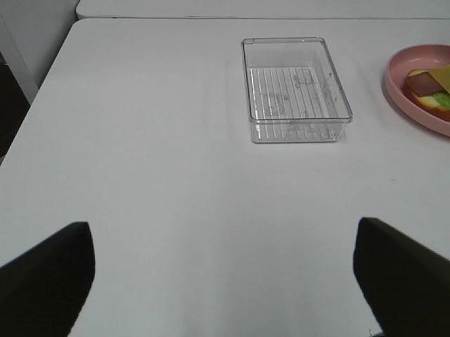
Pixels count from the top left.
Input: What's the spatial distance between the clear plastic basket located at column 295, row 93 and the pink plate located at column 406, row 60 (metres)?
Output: It comes to 0.202 meters.
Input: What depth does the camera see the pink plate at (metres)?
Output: The depth is 0.582 meters.
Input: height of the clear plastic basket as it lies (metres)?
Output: Its top is 0.046 meters up.
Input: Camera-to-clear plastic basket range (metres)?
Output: Maybe 0.549 meters.
